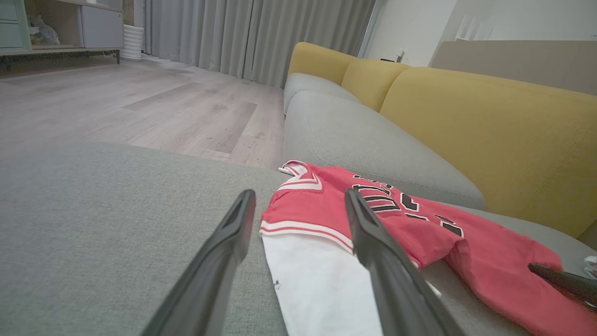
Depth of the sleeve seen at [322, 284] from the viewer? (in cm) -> about 18.0 cm
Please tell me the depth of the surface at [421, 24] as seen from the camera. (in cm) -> about 178.3 cm
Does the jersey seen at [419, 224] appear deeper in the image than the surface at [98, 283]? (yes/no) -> yes
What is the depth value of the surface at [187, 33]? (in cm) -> about 293.4 cm
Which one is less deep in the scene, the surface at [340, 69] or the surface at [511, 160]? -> the surface at [511, 160]
